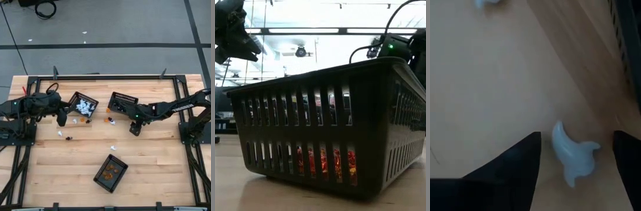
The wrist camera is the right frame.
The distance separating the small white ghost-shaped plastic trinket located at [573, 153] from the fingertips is 1 cm.
